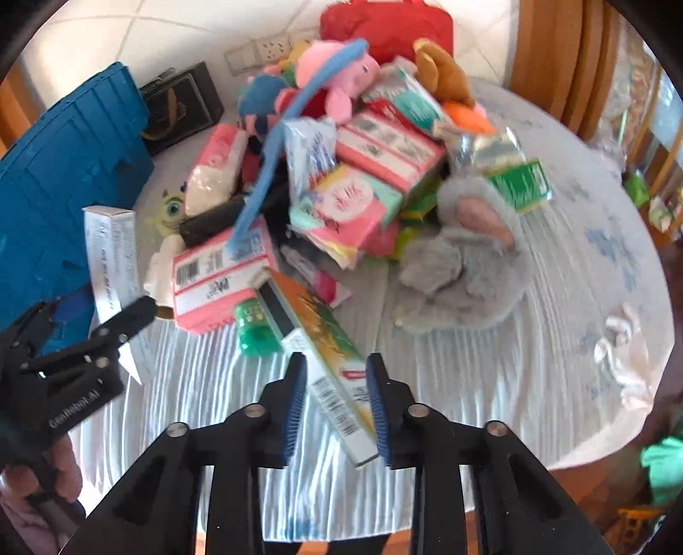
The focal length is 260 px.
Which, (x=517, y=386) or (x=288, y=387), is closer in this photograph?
(x=288, y=387)

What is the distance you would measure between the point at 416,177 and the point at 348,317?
6.22 inches

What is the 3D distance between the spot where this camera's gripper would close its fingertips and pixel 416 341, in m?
0.130

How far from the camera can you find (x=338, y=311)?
0.260 metres

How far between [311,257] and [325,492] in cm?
24.4

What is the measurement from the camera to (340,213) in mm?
239

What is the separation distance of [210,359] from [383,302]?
0.205m

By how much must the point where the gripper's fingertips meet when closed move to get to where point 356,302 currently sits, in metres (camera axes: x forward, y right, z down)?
(0.133, 0.015, -0.024)

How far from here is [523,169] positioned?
24.0 centimetres

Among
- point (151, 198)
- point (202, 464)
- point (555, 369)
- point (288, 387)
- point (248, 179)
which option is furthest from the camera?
point (151, 198)

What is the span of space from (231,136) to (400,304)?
271 mm

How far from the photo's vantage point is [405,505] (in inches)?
6.86

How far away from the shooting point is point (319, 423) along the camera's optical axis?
222 millimetres

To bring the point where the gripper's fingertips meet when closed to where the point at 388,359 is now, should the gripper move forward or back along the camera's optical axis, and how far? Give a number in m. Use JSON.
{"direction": "forward", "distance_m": 0.104}

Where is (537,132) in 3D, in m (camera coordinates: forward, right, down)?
(0.398, 0.455, -0.363)

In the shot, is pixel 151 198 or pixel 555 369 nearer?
pixel 555 369

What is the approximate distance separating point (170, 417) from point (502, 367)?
1.219 ft

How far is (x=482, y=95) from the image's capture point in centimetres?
49.2

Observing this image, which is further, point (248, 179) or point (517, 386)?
point (248, 179)

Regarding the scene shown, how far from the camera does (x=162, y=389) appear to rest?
25.9cm

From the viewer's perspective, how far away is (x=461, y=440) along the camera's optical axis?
67 millimetres

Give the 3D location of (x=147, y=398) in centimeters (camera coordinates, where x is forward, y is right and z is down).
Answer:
(25.4, -25.3, 14.3)

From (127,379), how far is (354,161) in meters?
0.410

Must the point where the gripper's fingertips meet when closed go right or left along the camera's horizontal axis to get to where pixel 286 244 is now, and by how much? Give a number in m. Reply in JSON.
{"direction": "left", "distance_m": 0.061}

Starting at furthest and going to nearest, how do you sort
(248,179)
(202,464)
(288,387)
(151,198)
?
(151,198), (248,179), (288,387), (202,464)

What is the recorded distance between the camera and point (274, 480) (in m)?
0.200

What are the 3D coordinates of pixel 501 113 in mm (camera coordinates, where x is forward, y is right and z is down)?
(439, 387, -424)
